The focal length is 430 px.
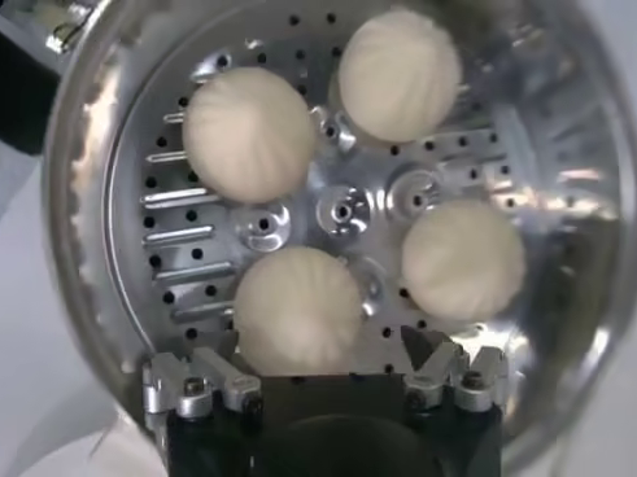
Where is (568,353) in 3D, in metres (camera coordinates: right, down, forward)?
(0.138, 0.063, 0.235)

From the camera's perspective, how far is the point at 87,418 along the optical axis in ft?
1.218

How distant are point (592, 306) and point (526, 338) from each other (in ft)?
0.137

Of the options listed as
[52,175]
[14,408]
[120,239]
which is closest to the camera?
[52,175]

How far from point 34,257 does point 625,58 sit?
0.662m

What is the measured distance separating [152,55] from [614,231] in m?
0.271

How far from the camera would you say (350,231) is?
0.271m

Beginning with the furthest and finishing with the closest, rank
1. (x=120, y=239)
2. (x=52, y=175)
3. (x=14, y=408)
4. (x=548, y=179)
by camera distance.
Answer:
(x=14, y=408), (x=548, y=179), (x=120, y=239), (x=52, y=175)

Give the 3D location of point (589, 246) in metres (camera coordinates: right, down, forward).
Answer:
(0.155, 0.005, 0.246)

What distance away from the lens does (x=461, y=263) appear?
23.6 centimetres

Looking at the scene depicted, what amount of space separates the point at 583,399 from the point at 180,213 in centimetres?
24.0

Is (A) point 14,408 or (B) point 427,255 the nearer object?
(B) point 427,255

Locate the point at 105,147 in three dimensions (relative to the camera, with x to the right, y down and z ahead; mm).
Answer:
(-113, -48, 224)

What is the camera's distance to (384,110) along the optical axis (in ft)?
0.777

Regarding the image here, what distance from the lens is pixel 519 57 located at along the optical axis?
259mm

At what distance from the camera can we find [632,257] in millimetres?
225

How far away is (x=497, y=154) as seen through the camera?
28.2 cm

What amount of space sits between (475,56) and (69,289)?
0.265 meters

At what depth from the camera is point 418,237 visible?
0.250 m

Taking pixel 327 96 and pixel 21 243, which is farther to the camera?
pixel 21 243

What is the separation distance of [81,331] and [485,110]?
0.868ft

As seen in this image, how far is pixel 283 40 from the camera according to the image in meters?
0.274

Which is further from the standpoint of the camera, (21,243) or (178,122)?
(21,243)
